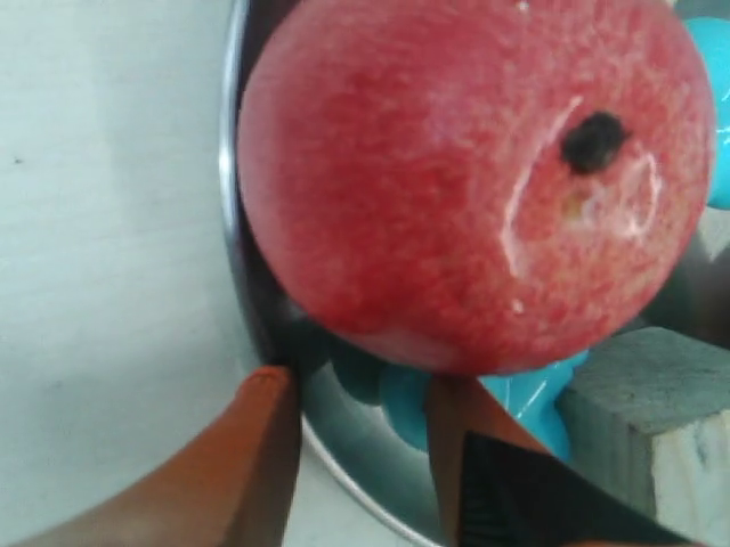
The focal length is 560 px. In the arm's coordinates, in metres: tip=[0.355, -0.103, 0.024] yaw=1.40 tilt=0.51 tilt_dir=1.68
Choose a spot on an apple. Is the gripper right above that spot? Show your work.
Apple: pixel (456, 171)
Going straight down, the gripper lands at: (346, 375)
Gap right in the image ≈ -0.009 m, after correcting for the viewing angle (in raw pixels, the point is right of the landing spot)
Gap up in the image ≈ 0.051 m
Image right, in the arm's axes = (cos(yaw), sin(yaw)) = (cos(1.40), sin(1.40)) = (0.170, 0.985)
Image up, in the arm's axes = (-sin(yaw), cos(yaw)) = (-0.985, 0.170)
Move = gap right * image right + gap up * image up = -0.009 * (0.170, 0.985) + 0.051 * (-0.985, 0.170) = (-0.052, 0.000) m
Target = tip + move = (0.355, -0.103) + (-0.052, 0.000) = (0.303, -0.103) m
Distance to move = sqrt((-0.052)^2 + 0.000^2) = 0.052 m
Lined up (within 0.02 m)? 0.052 >= 0.02, so no
